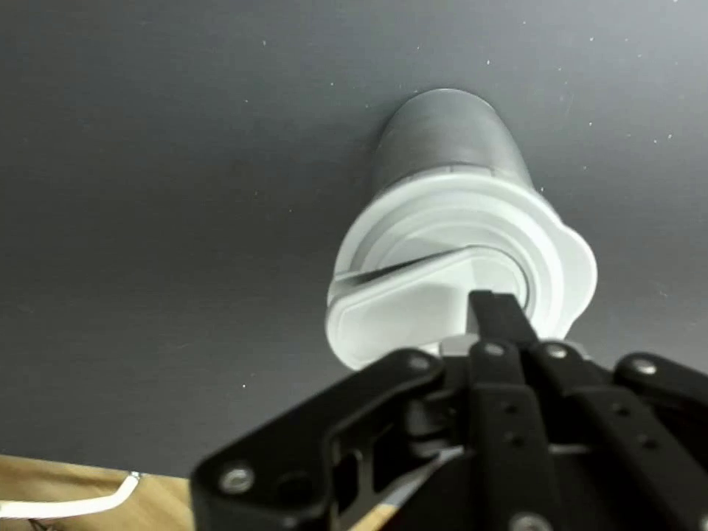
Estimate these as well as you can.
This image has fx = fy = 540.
nearer the camera, the surface at (229, 68) or the surface at (657, 422) = the surface at (657, 422)
pale lid pixel = (453, 210)
